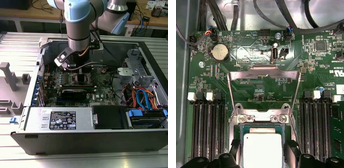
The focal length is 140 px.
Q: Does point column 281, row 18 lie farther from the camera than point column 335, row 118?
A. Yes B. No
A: A
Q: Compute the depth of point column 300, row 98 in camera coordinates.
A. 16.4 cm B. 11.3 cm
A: A
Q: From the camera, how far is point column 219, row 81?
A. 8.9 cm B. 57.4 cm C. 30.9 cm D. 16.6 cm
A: D
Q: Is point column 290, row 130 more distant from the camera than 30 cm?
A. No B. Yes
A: A
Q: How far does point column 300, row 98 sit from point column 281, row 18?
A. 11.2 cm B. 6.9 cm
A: A
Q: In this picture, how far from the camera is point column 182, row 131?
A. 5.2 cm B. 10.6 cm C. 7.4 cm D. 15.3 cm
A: D
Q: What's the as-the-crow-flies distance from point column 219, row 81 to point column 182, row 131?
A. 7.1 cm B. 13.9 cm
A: A
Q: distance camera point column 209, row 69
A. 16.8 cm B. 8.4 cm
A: A
